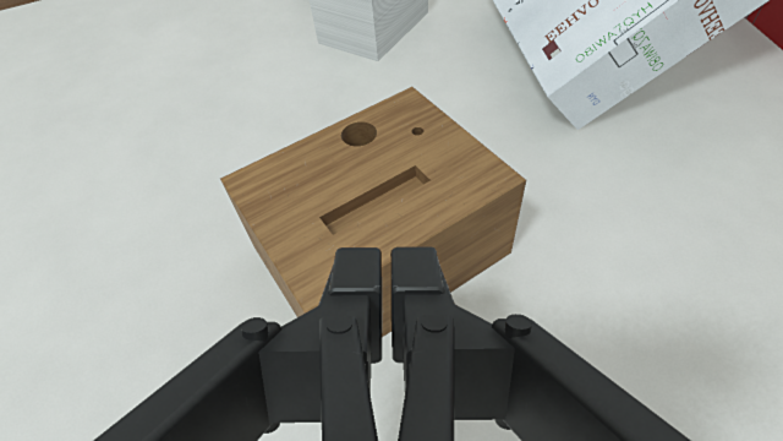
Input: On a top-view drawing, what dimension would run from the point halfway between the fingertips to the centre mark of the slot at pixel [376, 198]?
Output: 5.8 cm
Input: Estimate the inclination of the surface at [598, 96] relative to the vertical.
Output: 0 degrees
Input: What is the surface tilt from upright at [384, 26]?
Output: 0 degrees
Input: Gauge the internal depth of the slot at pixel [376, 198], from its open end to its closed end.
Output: 0.6 cm
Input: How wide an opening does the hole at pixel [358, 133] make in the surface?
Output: 1.5 cm
